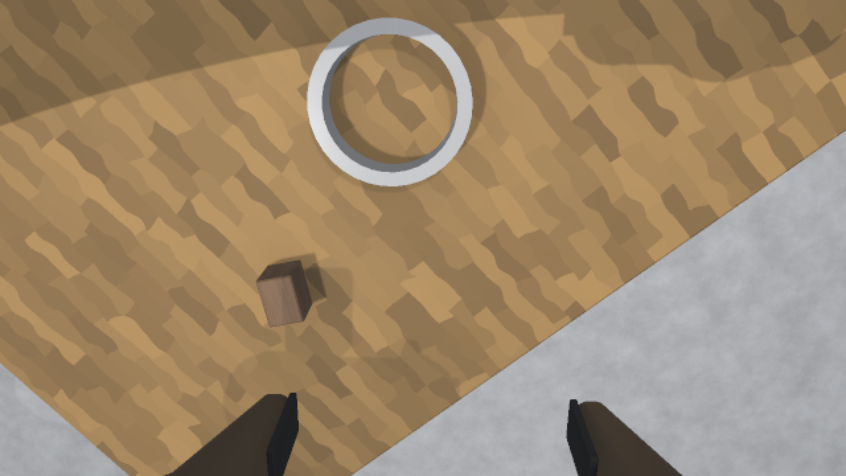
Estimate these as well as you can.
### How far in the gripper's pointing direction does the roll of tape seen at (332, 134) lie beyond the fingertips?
260 mm

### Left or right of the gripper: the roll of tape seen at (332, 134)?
Left

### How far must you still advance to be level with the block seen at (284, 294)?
248 mm

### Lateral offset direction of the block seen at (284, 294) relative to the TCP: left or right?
Left

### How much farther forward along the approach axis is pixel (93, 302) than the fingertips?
277 mm

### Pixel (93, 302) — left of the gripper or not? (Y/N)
Y

